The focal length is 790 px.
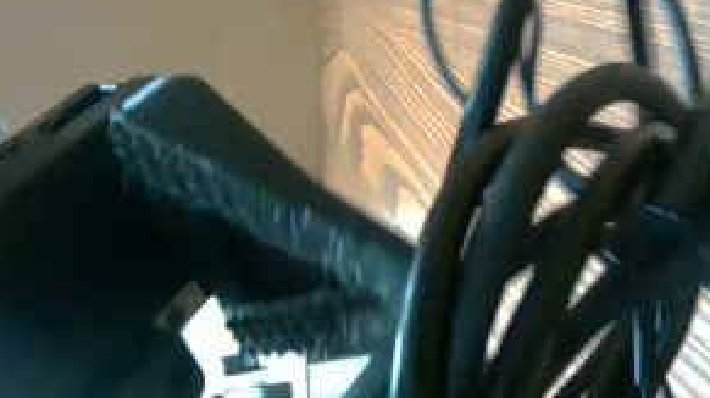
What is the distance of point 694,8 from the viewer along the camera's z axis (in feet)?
0.78

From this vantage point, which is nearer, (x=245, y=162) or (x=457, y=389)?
(x=457, y=389)

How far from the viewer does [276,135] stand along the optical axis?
915 millimetres

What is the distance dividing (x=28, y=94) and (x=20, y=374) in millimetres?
751

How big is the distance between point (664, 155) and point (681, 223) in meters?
0.01

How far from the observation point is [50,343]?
0.491 feet

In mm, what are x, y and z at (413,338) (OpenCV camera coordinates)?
(6, 14, 81)

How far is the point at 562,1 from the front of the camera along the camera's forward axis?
1.059ft

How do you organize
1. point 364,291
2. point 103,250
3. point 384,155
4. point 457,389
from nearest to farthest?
1. point 457,389
2. point 364,291
3. point 103,250
4. point 384,155

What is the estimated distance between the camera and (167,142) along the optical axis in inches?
5.65

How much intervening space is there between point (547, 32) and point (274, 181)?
0.23 meters

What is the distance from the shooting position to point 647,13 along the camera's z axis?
0.26m

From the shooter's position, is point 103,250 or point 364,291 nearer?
point 364,291

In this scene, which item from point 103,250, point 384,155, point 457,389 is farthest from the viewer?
point 384,155

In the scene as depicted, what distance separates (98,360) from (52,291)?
0.02m

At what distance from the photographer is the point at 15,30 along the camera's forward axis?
81.0cm

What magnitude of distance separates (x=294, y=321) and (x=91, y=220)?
43mm

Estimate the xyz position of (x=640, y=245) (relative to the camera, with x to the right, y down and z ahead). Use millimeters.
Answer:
(44, 7, 119)

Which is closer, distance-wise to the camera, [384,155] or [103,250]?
[103,250]

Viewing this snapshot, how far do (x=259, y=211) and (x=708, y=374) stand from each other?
7.08 inches

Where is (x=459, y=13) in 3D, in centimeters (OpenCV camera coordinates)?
(6.0, -10.4, 44.3)

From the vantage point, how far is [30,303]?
5.73 inches

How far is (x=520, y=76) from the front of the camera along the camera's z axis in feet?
1.19
